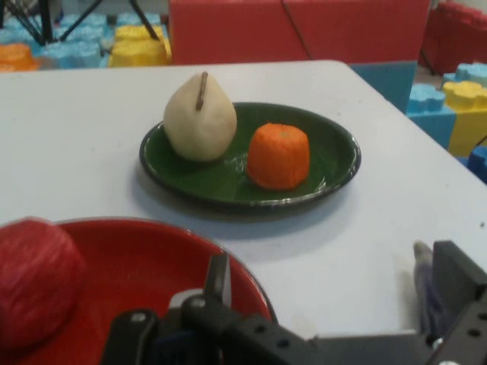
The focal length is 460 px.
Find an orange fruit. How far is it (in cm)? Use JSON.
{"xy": [278, 157], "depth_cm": 43.9}
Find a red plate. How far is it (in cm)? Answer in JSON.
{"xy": [144, 265], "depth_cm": 34.9}
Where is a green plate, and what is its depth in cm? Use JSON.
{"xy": [335, 163], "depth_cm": 48.5}
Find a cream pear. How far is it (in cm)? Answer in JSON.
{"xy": [199, 118], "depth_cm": 45.7}
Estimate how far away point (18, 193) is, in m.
0.449
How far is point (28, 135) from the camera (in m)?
0.554
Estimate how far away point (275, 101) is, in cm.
66.3
